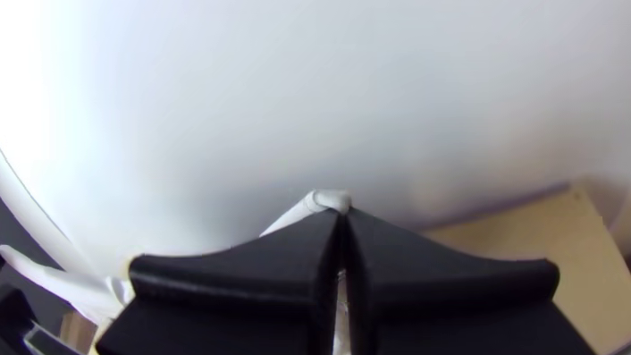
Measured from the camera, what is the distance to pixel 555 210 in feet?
1.415

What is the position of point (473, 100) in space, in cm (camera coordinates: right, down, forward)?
(23.3, -10.9, 40.1)

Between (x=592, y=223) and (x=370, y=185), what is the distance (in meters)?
0.420

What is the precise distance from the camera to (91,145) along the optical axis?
1.796 feet

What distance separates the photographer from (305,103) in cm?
43.6

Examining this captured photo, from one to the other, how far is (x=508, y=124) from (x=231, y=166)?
474mm

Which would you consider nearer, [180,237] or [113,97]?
[113,97]

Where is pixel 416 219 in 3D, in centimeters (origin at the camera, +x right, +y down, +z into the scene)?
(19.3, 8.5, 57.3)

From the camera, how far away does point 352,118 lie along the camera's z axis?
44.4 centimetres

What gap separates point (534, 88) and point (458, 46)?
6.13 inches

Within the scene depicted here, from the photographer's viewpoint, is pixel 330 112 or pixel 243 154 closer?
pixel 330 112

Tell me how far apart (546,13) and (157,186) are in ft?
2.512

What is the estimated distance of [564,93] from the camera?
36.7 centimetres

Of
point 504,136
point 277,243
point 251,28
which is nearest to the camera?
point 277,243

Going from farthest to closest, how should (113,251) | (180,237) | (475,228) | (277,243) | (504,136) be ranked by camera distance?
(113,251) > (180,237) > (475,228) > (504,136) > (277,243)

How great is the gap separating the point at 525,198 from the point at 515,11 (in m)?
0.381

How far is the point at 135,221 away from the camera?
69.6 cm

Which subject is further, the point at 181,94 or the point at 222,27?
the point at 181,94

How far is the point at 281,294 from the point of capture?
40 millimetres

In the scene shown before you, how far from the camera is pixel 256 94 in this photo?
434 mm

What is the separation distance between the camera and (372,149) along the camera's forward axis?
0.476 m

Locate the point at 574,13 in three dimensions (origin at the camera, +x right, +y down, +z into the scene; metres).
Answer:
(0.380, -0.228, 0.281)

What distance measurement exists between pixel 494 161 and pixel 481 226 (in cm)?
12.1
